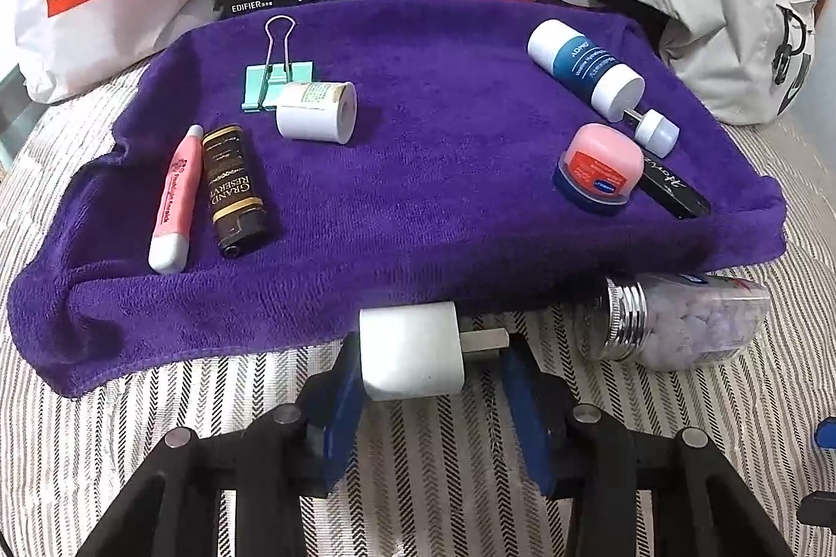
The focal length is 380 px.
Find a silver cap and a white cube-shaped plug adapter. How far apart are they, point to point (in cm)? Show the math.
Silver cap: at (626, 319), depth ≈ 10.6 cm
White cube-shaped plug adapter: at (412, 352), depth ≈ 10.0 cm
Gap across the image ≈ 6.6 cm
Depth gap = 10.6 − 10.0 = 0.6 cm
Distance = √(gap across the image² + depth gap²) = √(6.6² + 0.6²) = 6.6 cm
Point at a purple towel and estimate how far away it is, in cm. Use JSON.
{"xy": [429, 165], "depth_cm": 17.0}
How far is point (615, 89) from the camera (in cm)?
18.0
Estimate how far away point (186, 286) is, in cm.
9.3
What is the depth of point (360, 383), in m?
0.097
